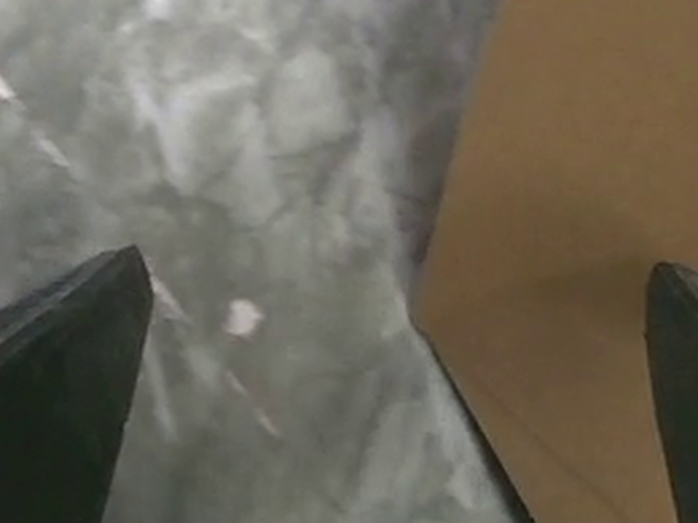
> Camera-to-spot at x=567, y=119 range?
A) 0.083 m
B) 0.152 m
B
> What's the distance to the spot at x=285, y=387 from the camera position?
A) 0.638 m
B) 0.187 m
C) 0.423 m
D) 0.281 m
B
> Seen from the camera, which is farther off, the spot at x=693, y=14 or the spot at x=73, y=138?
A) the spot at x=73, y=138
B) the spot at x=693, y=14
A
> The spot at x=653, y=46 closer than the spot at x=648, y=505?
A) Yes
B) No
A
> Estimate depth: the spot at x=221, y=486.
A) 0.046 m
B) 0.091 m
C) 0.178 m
C
